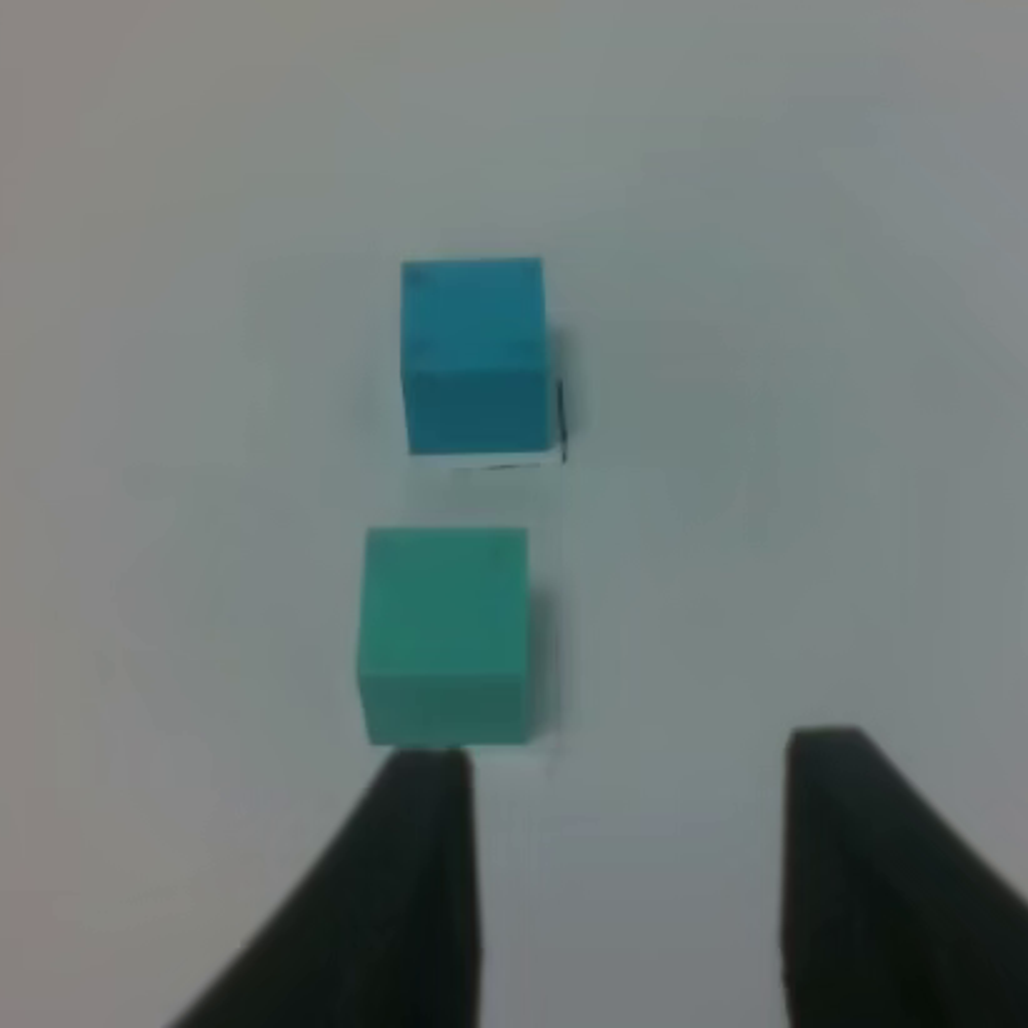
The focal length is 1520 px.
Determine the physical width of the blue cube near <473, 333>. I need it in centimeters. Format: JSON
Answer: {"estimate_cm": 4.0}
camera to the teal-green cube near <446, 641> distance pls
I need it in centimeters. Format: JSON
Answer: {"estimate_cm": 36.1}
